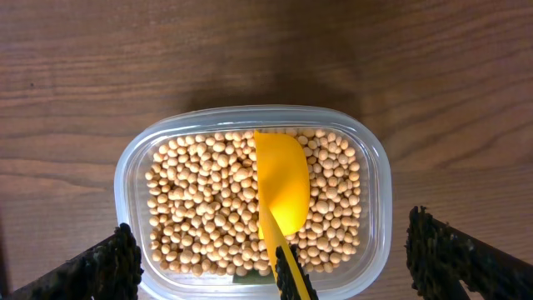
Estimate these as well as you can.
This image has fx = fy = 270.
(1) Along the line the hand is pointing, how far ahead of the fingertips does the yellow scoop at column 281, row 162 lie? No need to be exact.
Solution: Estimated 0.06 m.
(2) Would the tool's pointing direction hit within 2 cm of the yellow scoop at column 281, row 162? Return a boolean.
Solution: True
